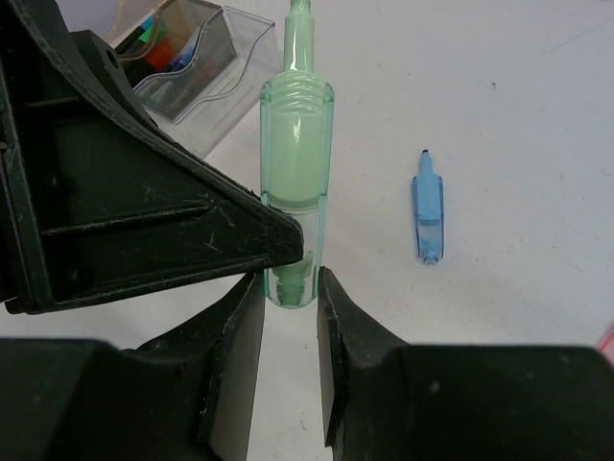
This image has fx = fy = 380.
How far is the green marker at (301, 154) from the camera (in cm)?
14.0
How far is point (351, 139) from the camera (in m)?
0.39
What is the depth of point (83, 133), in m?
0.12
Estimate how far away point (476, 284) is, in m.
0.30
